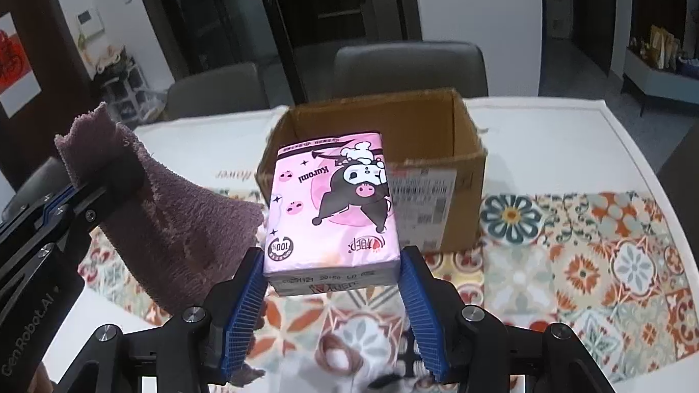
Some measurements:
1. To bring the tile-patterned table cover at (591, 262) to the pink tissue pack, should the robot move it toward the left or the right side of the image?
left
2. The tile-patterned table cover at (591, 262) is where the cardboard box at (433, 147) has to end up. Which way does it move, left or right?
right
3. From this view, does the pink tissue pack appear wider than 0.7 inches? (yes/no)
yes
4. The tile-patterned table cover at (591, 262) is fixed. To meet it, should the pink tissue pack go farther from the camera or closer to the camera? Reply with one of those two words.
farther
5. Which way does the cardboard box at (433, 147) need to move relative to the camera to reach the pink tissue pack, farther or closer?
closer
